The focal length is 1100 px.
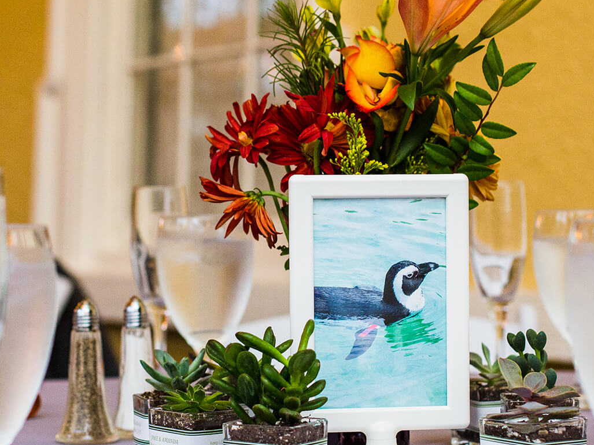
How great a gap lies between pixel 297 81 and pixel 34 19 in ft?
9.57

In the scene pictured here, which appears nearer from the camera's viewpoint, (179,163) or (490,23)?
(490,23)

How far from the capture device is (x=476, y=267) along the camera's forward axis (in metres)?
1.26

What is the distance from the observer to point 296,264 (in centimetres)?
86

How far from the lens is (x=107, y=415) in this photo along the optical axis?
103cm

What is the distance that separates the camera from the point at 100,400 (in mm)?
1031

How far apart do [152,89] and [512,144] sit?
4.63 feet

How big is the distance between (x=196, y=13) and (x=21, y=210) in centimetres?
99

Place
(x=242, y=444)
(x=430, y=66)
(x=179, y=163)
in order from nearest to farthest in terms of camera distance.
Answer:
(x=242, y=444)
(x=430, y=66)
(x=179, y=163)

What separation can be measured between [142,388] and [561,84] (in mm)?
1406

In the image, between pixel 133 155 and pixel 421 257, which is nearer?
pixel 421 257

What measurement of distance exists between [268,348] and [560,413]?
0.21m

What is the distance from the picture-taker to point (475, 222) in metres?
1.24

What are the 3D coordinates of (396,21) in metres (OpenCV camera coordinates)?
(0.22, -0.45, 2.48)

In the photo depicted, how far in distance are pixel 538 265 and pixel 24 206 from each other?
111 inches

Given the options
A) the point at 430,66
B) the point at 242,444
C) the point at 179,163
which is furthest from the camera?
the point at 179,163

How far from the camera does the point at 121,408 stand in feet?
3.53

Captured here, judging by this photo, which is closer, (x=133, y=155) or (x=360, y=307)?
(x=360, y=307)

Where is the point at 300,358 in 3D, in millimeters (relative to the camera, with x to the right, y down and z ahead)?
(2, 95, 773)

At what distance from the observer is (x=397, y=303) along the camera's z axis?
875mm

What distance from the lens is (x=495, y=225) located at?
4.10 feet

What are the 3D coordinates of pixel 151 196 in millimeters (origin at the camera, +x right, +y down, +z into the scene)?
(-160, -28, 1204)

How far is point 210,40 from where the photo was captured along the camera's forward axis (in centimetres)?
316
